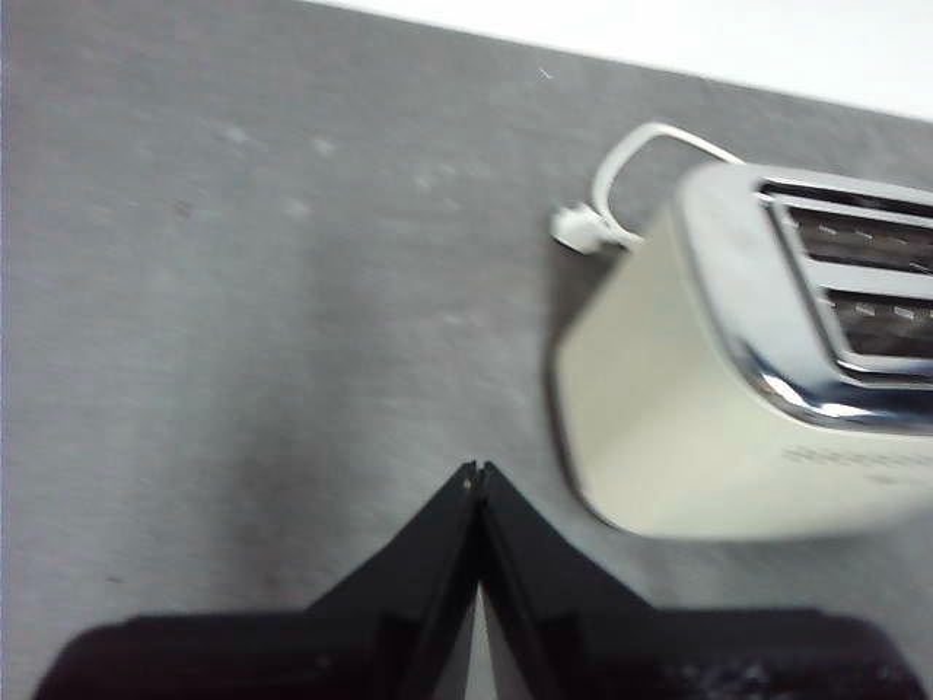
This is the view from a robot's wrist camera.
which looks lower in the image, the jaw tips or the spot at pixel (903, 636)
The spot at pixel (903, 636)

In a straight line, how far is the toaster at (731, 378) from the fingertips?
Approximately 18.8 cm

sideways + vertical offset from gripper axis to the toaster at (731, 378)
10.5 cm to the right and 3.7 cm down

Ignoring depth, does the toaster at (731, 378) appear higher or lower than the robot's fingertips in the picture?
Higher

